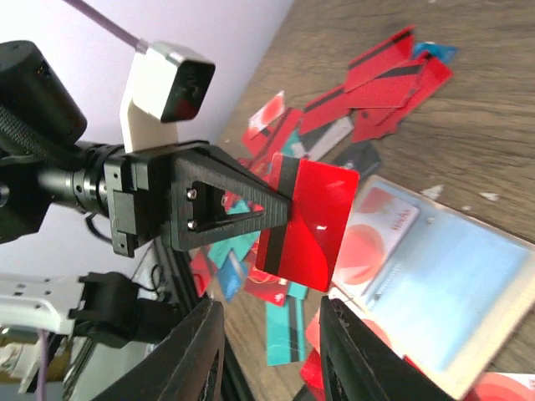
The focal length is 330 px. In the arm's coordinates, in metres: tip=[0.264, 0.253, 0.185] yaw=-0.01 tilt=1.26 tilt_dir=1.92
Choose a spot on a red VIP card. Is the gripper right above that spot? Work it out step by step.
Red VIP card: pixel (298, 251)
Spot straight below the gripper: (497, 385)
Offset right in the picture ≈ -0.058 m
Offset up in the picture ≈ 0.074 m
Picture right, in the arm's axes = (cos(yaw), sin(yaw)) = (cos(-0.01), sin(-0.01)) = (1.000, -0.010)
Picture up, in the arm's axes = (-sin(yaw), cos(yaw)) = (0.010, 1.000)
Move = offset right · picture right + offset up · picture up = -0.058 · (1.000, -0.010) + 0.074 · (0.010, 1.000) = (-0.057, 0.075) m
Target = tip + move = (0.264, 0.253) + (-0.057, 0.075) = (0.207, 0.328) m
Distance to move = √((-0.057)² + 0.075²) = 0.094 m
Lined up (within 0.02 m)? 0.094 ≥ 0.02, so no
